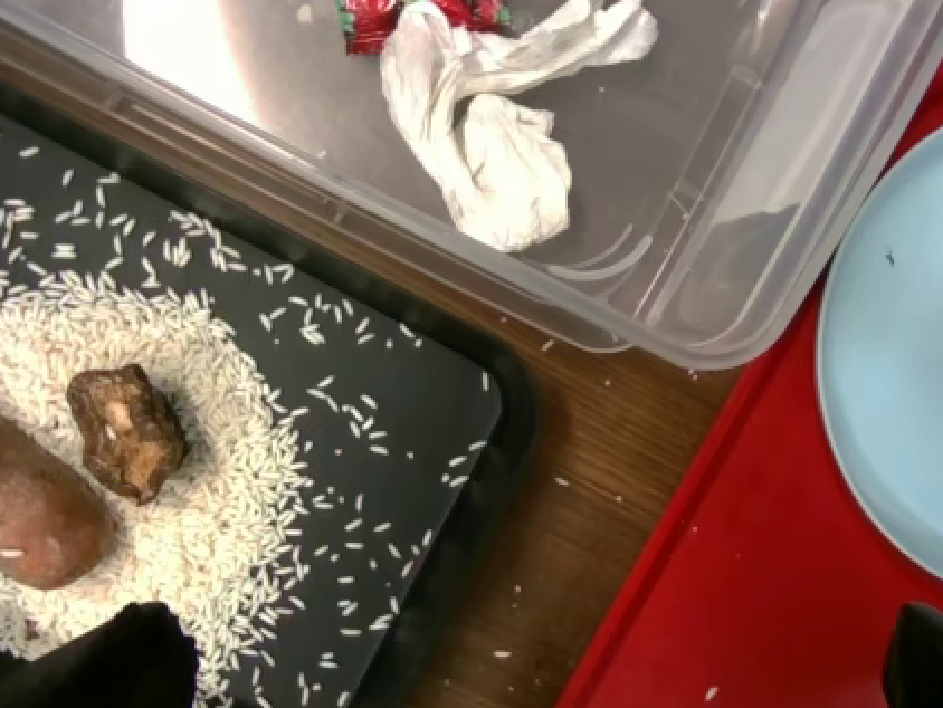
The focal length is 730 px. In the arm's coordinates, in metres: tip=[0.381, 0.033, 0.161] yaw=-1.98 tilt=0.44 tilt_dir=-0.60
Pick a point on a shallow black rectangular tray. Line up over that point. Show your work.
Shallow black rectangular tray: at (472, 396)
Where the gripper would land: (495, 469)
Error right in the image: about -0.008 m
Error up in the image: about 0.027 m
Image right, in the arm's axes = (cos(yaw), sin(yaw)) = (cos(-1.98), sin(-1.98)) = (-0.398, -0.917)
Image up, in the arm's axes = (-sin(yaw), cos(yaw)) = (0.917, -0.398)
Move = error right * image right + error up * image up = -0.008 * (-0.398, -0.917) + 0.027 * (0.917, -0.398) = (0.028, -0.003) m
Target = tip + move = (0.381, 0.033) + (0.028, -0.003) = (0.409, 0.030) m
Distance to move = sqrt(0.028^2 + (-0.003)^2) = 0.028 m
Lined up before moving (within 0.02 m)? 0.028 >= 0.02, so no
